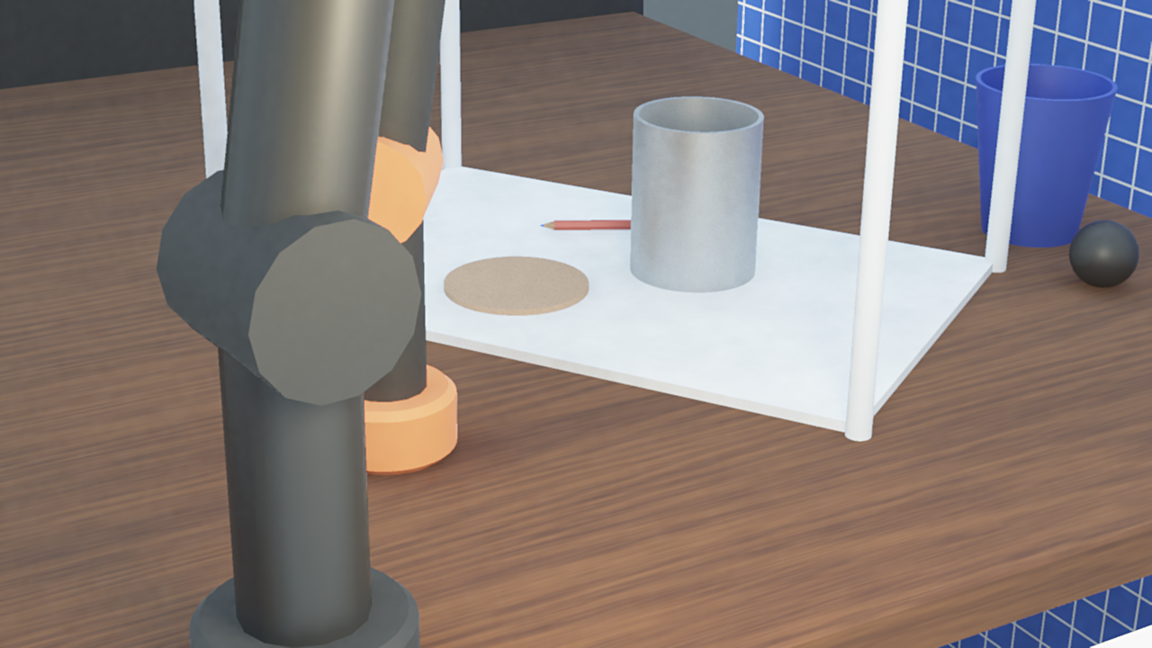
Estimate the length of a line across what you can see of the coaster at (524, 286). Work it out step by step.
Actual size: about 8.9 cm
Edge pixels: (444, 286), (589, 286)
Size in the image = 589 - 444 = 145 px
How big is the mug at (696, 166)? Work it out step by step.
Actual size: about 12.9 cm
Edge pixels: (692, 292), (699, 97)
Size in the image = sqrt((699 - 692)^2 + (292 - 97)^2) = 195 px
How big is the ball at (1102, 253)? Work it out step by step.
Actual size: about 4.2 cm
Edge pixels: (1069, 253), (1138, 253)
Size in the image = 1138 - 1069 = 69 px
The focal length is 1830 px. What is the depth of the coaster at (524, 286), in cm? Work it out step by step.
Depth = focal length * actual size / size in the image = 1830 * 8.9 / 145 = 112.3 cm
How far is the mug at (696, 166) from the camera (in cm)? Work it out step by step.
Depth = focal length * actual size / size in the image = 1830 * 12.9 / 195 = 121.1 cm
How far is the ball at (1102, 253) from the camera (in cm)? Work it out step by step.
Depth = focal length * actual size / size in the image = 1830 * 4.2 / 69 = 111.4 cm
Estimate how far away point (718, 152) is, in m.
1.10
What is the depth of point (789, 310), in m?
1.10
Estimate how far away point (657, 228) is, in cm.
112.3
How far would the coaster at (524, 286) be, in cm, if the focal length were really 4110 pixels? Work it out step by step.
Depth = focal length * actual size / size in the image = 4110 * 8.9 / 145 = 252.3 cm
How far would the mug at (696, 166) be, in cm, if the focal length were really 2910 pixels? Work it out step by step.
Depth = focal length * actual size / size in the image = 2910 * 12.9 / 195 = 192.5 cm
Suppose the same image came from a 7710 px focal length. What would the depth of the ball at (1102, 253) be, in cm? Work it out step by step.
Depth = focal length * actual size / size in the image = 7710 * 4.2 / 69 = 469.3 cm
